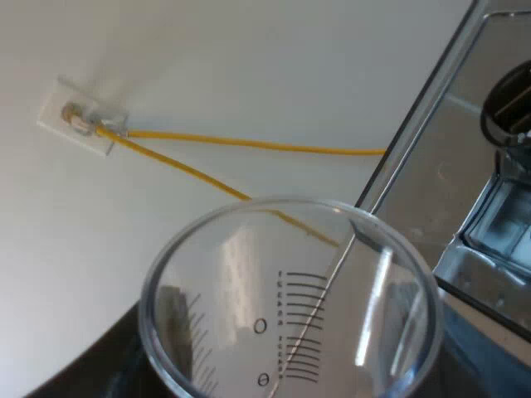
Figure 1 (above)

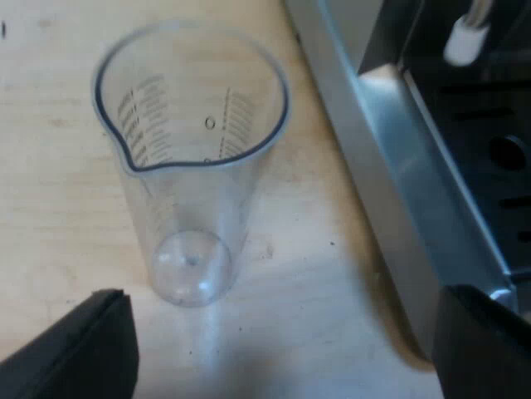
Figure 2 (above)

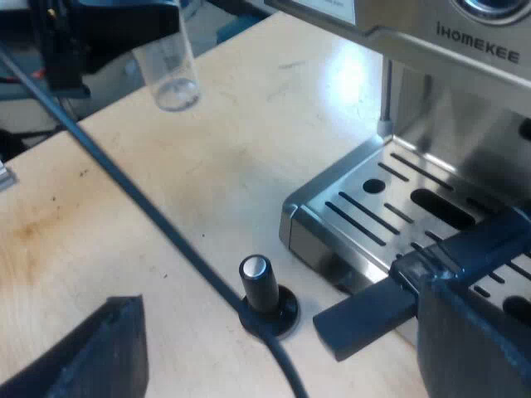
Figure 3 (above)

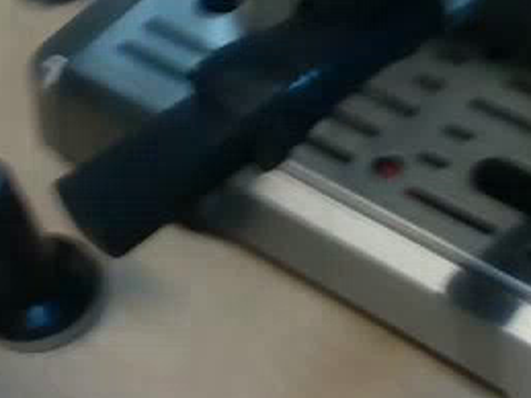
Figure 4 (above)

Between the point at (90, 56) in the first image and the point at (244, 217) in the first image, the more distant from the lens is the point at (90, 56) in the first image.
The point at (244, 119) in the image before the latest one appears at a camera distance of 61 cm.
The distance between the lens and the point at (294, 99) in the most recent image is 32 cm.
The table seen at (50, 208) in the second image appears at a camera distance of 24 cm.
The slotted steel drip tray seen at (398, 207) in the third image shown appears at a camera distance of 41 cm.
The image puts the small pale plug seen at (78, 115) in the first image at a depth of 79 cm.
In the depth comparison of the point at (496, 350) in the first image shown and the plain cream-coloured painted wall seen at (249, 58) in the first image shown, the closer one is the point at (496, 350) in the first image shown.
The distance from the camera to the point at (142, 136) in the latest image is 32 cm.
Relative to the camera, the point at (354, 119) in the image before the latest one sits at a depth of 58 cm.
